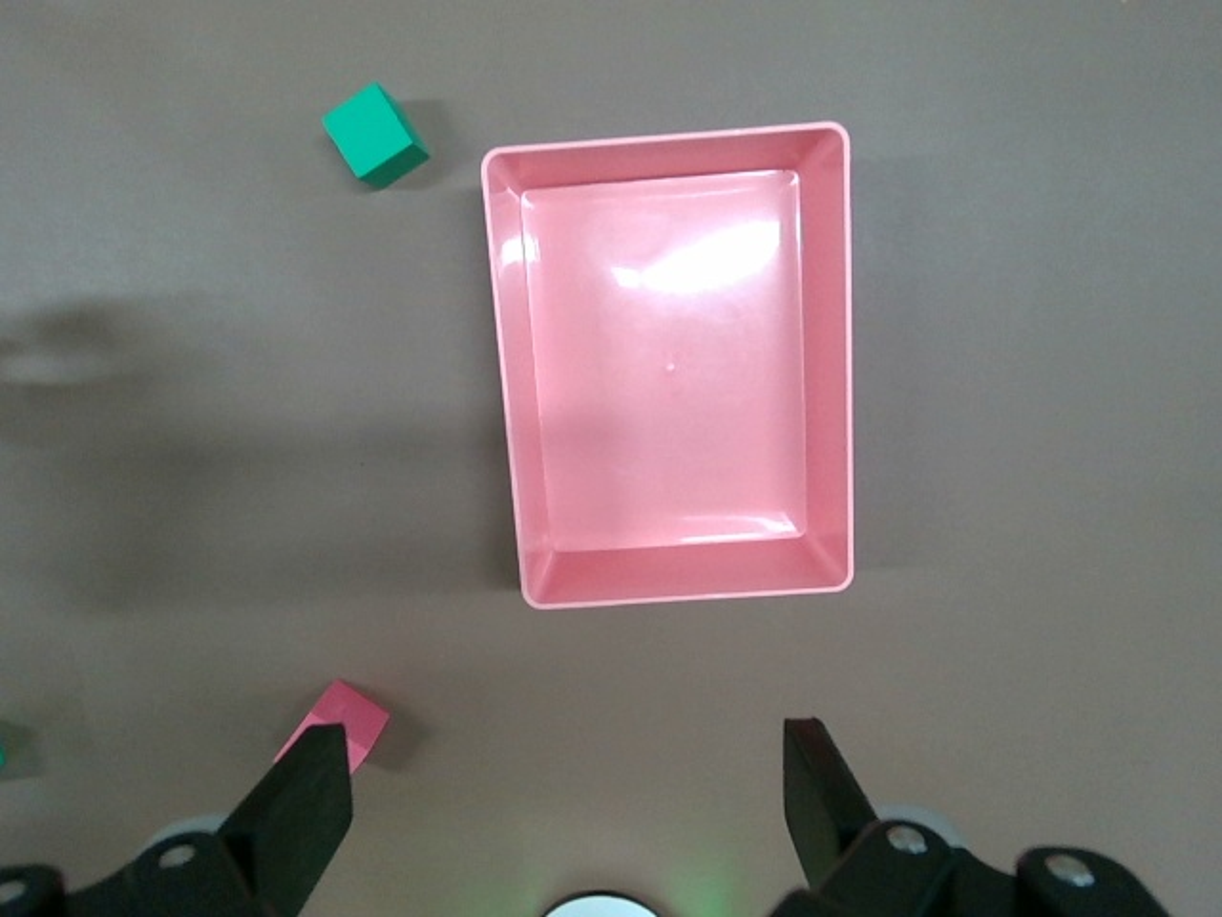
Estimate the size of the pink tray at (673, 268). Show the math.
Actual span ≈ 32.1 cm
Opposite edges: (664, 136), (691, 597)
Span in the image = √((691 − 664)² + (597 − 136)²) = 462 px
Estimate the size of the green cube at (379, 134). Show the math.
Actual span ≈ 5.3 cm
Opposite edges: (344, 158), (406, 117)
Span in the image = √((406 − 344)² + (158 − 117)²) = 74 px
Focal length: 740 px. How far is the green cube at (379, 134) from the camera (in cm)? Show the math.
Depth = focal length × actual span / span in the image = 740 × 5.3 / 74 = 53.0 cm
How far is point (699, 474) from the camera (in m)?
0.615
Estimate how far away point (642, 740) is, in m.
0.669
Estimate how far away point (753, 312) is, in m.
0.584
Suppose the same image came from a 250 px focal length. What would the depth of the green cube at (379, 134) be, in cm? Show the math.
Depth = focal length × actual span / span in the image = 250 × 5.3 / 74 = 17.9 cm
